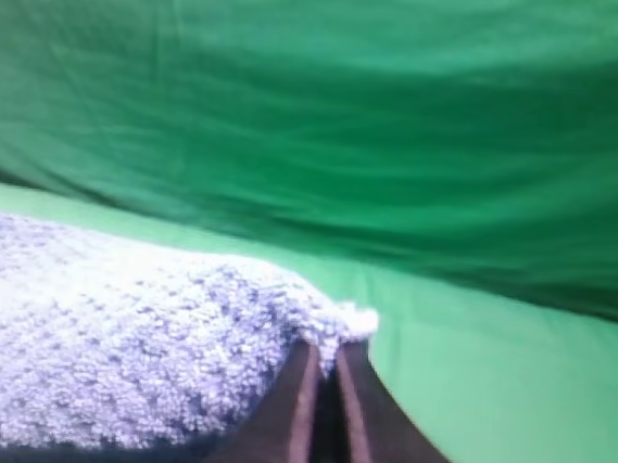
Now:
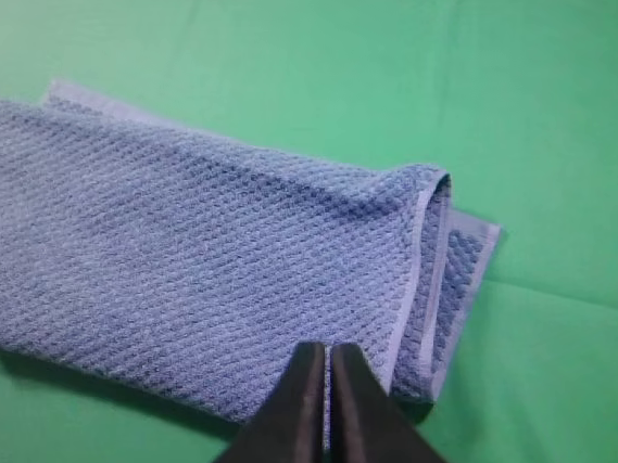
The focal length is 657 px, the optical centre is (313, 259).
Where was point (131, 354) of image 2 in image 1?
out of view
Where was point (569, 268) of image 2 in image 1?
out of view
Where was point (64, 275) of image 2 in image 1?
out of view
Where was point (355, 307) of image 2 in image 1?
out of view
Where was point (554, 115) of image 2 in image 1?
out of view
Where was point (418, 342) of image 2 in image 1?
out of view
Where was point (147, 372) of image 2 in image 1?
out of view
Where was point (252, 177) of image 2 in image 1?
out of view
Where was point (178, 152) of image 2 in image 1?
out of view
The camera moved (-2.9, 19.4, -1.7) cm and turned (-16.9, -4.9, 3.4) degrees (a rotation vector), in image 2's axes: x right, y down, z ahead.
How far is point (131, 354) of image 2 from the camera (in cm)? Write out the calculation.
In image 1: out of view, so can't triangulate
Depth by eye: about 44.8 cm
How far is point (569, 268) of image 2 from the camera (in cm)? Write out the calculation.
In image 1: out of view, so can't triangulate
Depth by eye: about 46.8 cm
